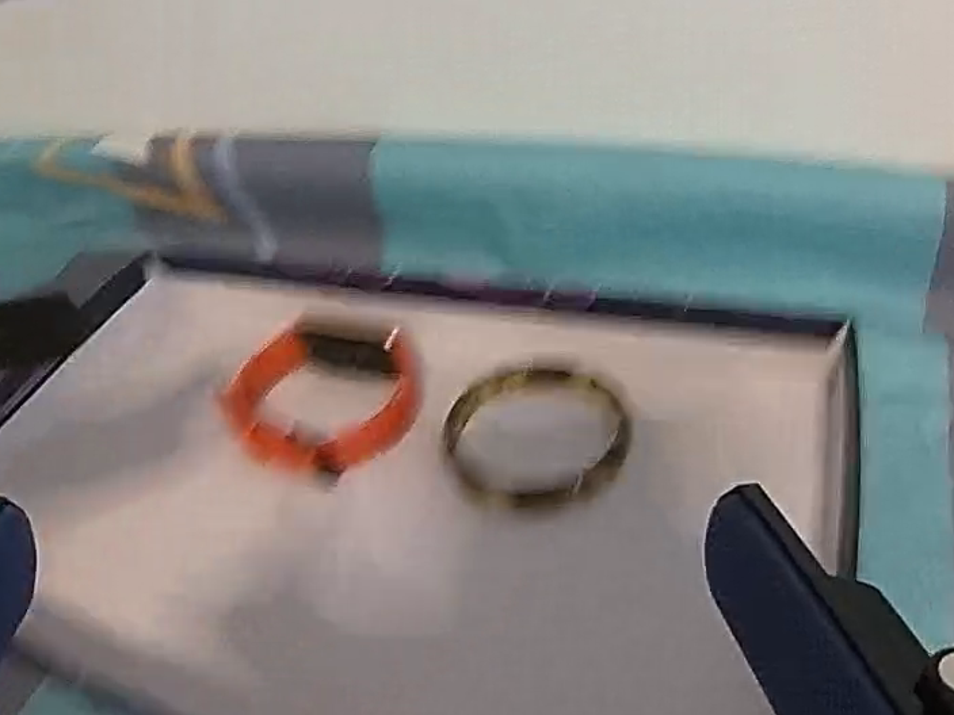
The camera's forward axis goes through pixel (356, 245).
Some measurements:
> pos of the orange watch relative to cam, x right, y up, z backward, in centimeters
(0.7, -3.0, -29.7)
